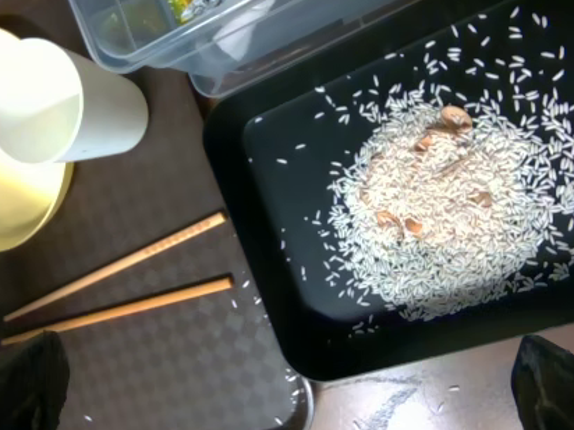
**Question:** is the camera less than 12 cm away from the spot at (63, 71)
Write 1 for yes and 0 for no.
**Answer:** 0

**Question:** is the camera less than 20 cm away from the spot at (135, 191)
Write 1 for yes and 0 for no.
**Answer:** 0

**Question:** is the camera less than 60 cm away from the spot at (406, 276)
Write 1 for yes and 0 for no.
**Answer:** 1

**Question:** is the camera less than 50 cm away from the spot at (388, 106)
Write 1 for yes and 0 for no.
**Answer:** 1

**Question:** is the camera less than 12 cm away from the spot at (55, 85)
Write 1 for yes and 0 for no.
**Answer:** 0

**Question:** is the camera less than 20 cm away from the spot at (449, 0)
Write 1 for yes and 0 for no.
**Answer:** 0

